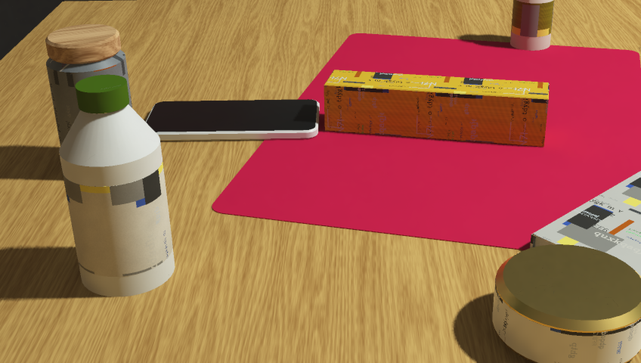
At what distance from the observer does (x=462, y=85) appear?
747 millimetres

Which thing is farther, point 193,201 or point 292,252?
point 193,201

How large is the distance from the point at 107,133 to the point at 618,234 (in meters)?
0.334

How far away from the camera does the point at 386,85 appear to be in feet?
2.471

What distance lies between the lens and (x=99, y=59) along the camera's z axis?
2.185 feet

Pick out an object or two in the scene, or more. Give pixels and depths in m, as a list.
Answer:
- phone (235, 119): 0.784 m
- bottle (116, 193): 0.526 m

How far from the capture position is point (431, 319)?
0.530 meters

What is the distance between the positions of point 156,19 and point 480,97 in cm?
51.1

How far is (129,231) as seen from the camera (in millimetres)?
540

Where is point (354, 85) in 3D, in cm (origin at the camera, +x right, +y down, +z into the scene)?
(2.8, -8.1, 75.3)

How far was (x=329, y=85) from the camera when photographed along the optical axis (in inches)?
29.83

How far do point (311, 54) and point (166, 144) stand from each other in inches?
10.14

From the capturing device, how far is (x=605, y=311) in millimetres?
473

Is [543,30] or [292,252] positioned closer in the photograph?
[292,252]

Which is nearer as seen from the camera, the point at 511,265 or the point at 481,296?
the point at 511,265

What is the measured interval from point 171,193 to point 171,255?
0.111m

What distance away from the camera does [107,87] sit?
20.48 inches

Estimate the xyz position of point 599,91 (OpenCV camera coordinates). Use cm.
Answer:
(26.4, -8.5, 84.3)
